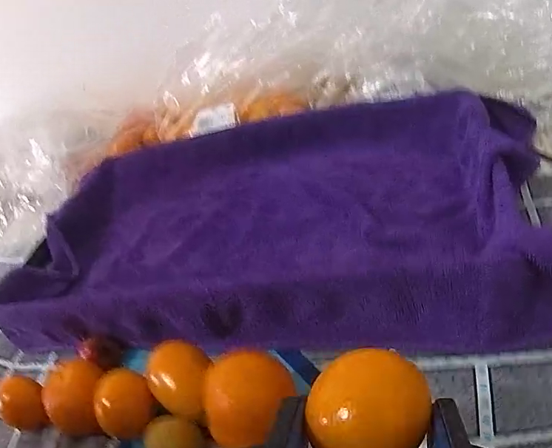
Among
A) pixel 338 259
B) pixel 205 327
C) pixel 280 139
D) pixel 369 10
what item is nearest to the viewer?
pixel 205 327

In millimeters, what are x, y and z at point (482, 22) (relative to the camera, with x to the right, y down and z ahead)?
(173, -189, 352)

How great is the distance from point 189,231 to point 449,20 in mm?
289

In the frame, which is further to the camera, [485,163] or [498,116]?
[498,116]

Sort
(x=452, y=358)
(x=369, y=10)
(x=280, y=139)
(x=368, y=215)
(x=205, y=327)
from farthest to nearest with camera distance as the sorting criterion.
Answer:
1. (x=369, y=10)
2. (x=280, y=139)
3. (x=368, y=215)
4. (x=205, y=327)
5. (x=452, y=358)

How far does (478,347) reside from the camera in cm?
17.1

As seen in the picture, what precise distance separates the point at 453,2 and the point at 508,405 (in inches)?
13.71

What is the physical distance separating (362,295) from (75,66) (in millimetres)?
573

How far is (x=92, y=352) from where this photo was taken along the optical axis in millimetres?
230

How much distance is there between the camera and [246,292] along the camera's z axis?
20.1cm

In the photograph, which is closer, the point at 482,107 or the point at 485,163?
the point at 485,163

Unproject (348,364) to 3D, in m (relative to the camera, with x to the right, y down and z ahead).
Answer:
(0.017, 0.034, 0.106)

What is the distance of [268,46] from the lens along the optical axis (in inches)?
17.48

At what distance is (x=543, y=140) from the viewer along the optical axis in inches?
11.99

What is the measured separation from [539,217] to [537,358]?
0.343 feet

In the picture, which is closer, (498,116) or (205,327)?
(205,327)

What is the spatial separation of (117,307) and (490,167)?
21.1 centimetres

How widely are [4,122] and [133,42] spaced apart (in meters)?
0.309

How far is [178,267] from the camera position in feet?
0.945

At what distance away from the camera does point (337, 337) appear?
195 millimetres

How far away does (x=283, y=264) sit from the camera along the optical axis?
25.7cm

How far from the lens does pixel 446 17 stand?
14.38 inches

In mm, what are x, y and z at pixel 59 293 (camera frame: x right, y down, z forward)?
(-162, 44, 308)
